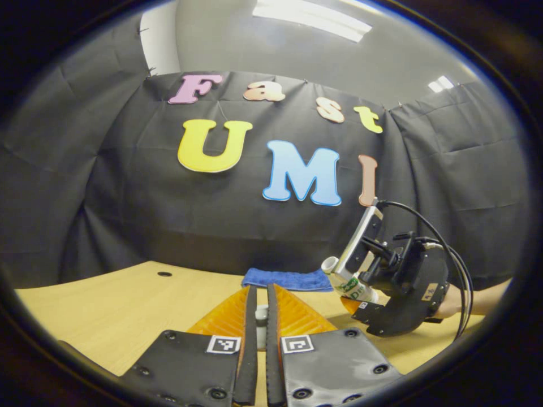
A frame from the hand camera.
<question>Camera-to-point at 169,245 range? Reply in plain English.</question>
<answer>The depth of the point at 169,245 is 69.0cm.</answer>
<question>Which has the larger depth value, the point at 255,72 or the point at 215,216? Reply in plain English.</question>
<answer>Between the point at 255,72 and the point at 215,216, the object deeper in the scene is the point at 255,72.</answer>
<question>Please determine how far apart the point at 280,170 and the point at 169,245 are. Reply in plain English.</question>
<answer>The vector from the point at 280,170 to the point at 169,245 has a length of 62.8cm.</answer>
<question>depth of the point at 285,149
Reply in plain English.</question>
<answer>The z-distance from the camera to the point at 285,149 is 83.2cm.</answer>
